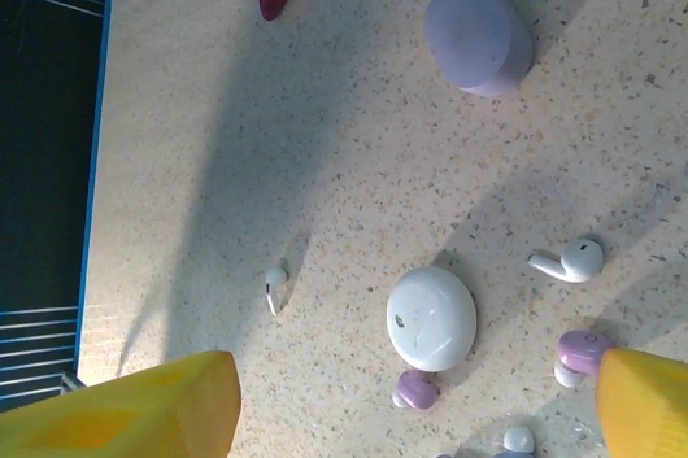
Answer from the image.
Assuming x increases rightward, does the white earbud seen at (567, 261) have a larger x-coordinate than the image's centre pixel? yes
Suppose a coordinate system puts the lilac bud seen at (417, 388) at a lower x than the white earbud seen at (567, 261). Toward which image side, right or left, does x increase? right
